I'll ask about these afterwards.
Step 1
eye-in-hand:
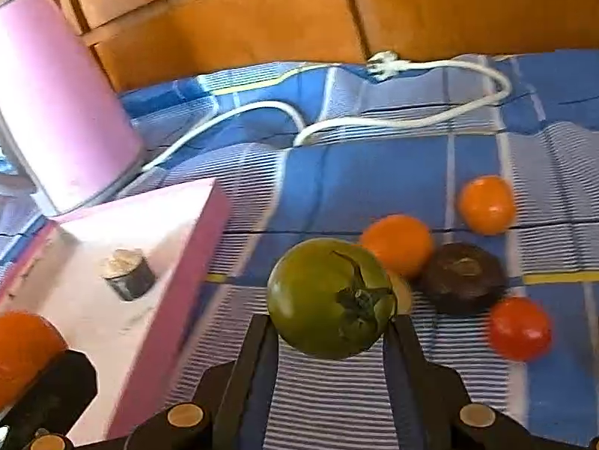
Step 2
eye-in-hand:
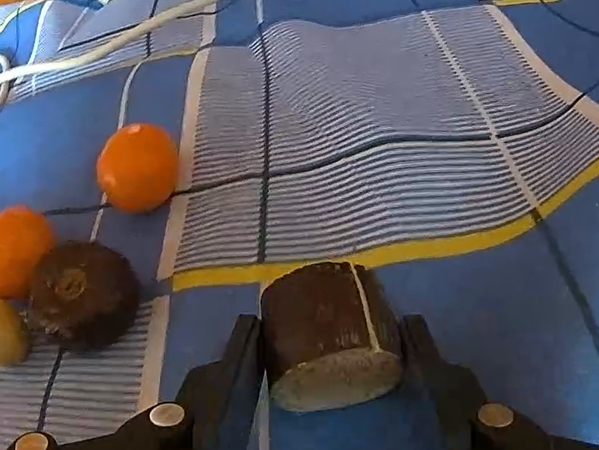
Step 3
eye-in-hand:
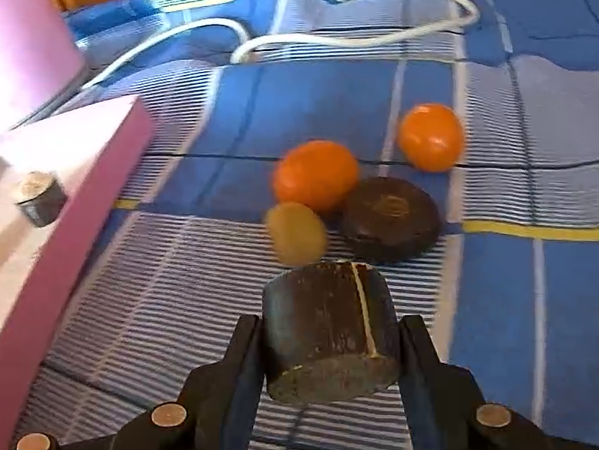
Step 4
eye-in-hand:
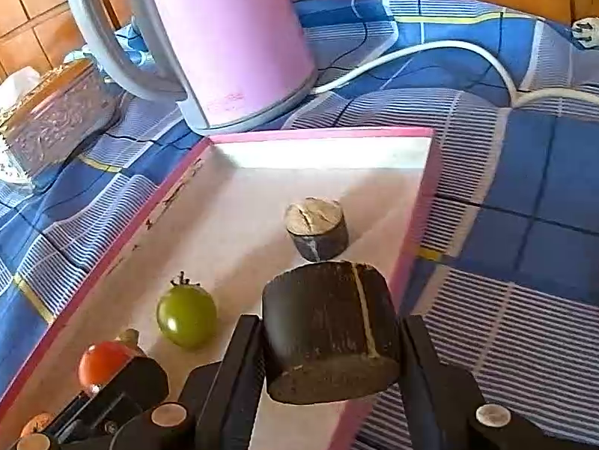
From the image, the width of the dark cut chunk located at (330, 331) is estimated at 3.4 cm.
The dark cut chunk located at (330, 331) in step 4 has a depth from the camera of 10.3 cm.
